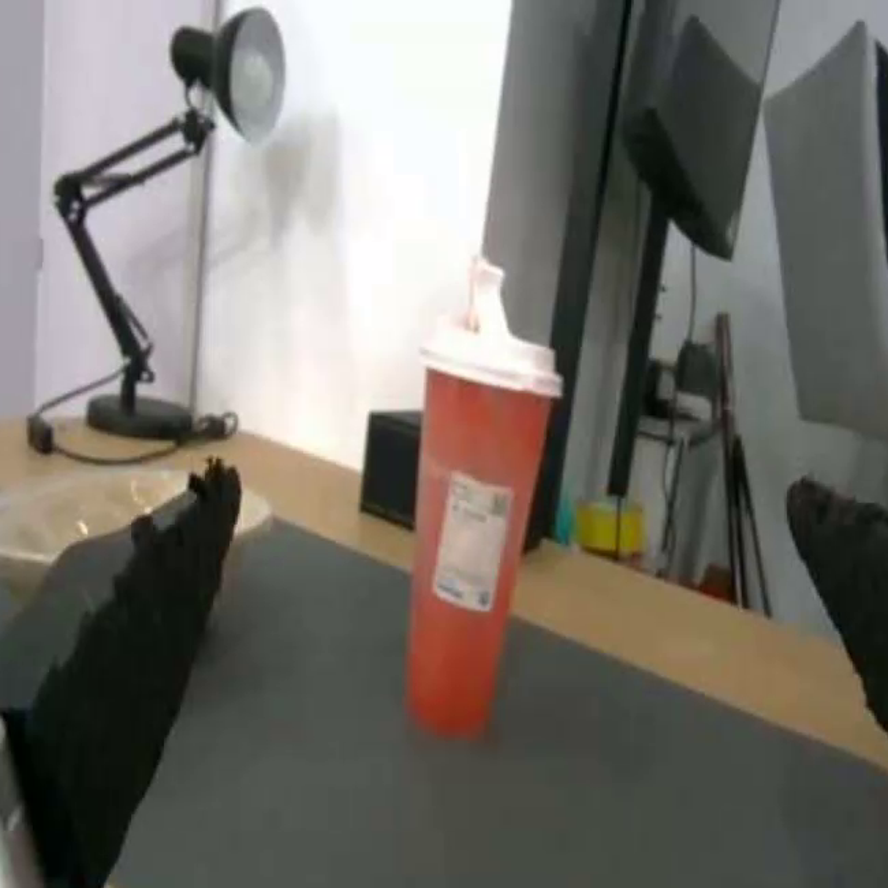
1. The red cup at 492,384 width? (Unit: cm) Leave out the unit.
6.6
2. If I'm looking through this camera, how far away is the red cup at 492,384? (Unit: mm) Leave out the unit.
370
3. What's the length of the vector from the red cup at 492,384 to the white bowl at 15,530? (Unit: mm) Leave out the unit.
311
